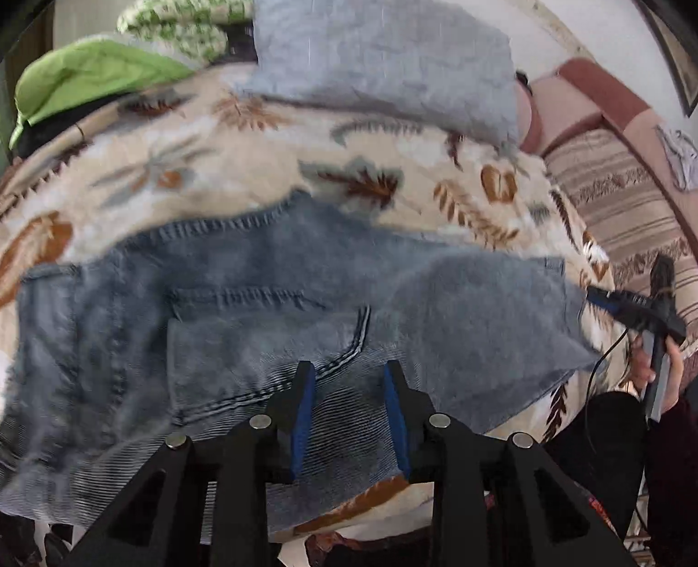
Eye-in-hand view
(1) What's the camera's distance to pixel (535, 186) in mm? No need to be exact.
Solution: approximately 577 mm
(2) Estimate depth: pixel (270, 279). (Unit: mm) No need to be exact.
Solution: approximately 202 mm
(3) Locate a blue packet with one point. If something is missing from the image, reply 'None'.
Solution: None
(4) Where in the image can you see a leaf-print blanket? If something is missing from the image, reply 'None'.
Solution: (256, 134)
